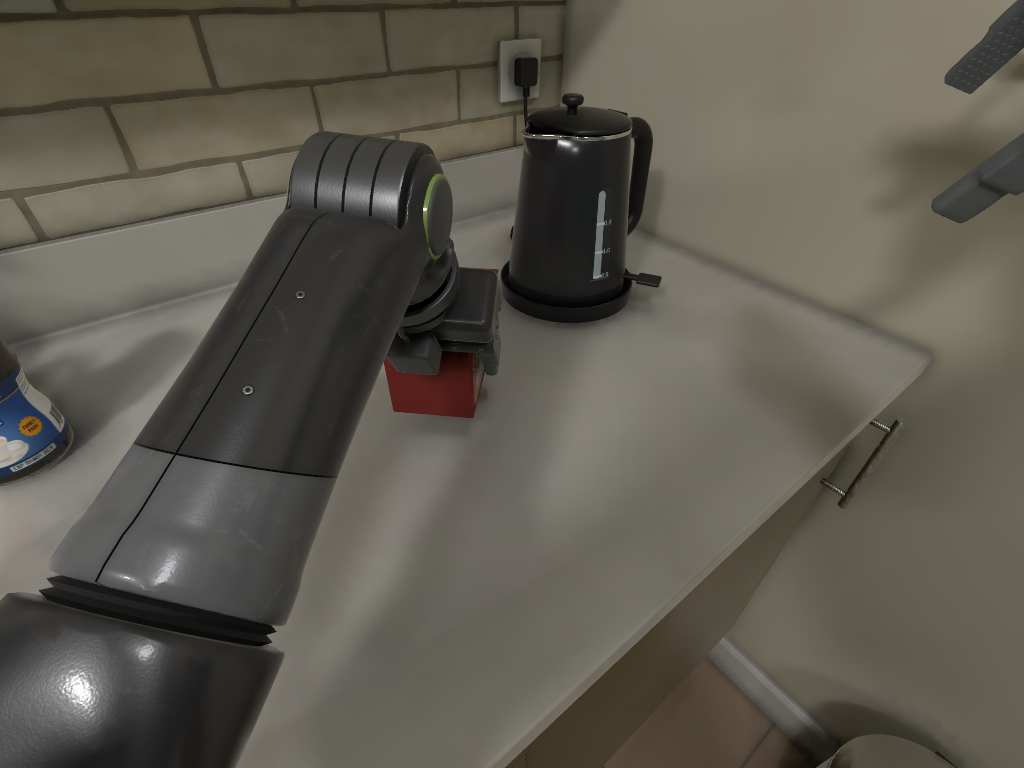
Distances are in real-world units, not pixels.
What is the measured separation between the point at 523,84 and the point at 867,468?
0.76m

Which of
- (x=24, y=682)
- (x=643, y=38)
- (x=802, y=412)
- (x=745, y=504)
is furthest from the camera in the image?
(x=643, y=38)

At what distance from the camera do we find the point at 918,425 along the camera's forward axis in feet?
2.09

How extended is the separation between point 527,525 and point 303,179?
0.29m

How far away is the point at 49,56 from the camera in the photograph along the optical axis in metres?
0.49

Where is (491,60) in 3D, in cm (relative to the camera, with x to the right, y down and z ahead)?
(-3.2, -50.5, 77.8)

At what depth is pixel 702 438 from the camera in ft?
1.58

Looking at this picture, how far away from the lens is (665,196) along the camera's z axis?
801mm

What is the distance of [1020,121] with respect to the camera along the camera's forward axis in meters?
0.47

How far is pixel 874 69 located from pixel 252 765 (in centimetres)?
81.1

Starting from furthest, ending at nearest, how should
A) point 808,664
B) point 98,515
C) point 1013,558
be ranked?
point 808,664 > point 1013,558 > point 98,515

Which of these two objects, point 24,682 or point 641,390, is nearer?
point 24,682

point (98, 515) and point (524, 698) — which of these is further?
point (524, 698)

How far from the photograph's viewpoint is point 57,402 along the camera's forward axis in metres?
0.51

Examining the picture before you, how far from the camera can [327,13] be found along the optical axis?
0.62 m

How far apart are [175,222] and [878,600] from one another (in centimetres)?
114.0

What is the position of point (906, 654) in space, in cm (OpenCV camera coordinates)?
(61.5, 42.2, 77.6)

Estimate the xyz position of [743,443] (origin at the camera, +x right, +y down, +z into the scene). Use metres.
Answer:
(0.221, 0.057, 0.476)

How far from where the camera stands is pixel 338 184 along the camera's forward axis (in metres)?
0.23

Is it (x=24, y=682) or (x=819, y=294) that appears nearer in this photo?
(x=24, y=682)

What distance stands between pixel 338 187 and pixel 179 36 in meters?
0.52

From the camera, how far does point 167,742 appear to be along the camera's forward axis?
0.12m

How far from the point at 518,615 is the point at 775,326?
0.50 meters
